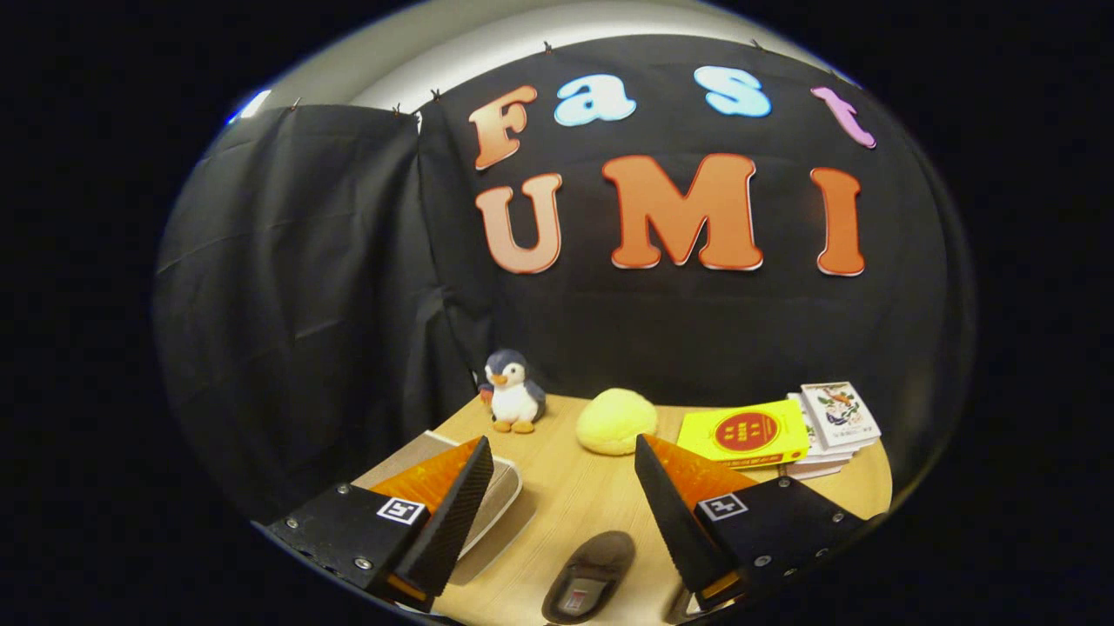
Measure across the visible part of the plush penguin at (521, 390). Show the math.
Real size ≈ 12.9 cm
Opposite edges: (490, 394), (541, 388)
Apparent size = √((541 - 490)² + (394 - 388)²) = 51 px
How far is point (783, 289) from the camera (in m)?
0.530
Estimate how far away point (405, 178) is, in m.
0.903
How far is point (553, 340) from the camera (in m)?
0.898
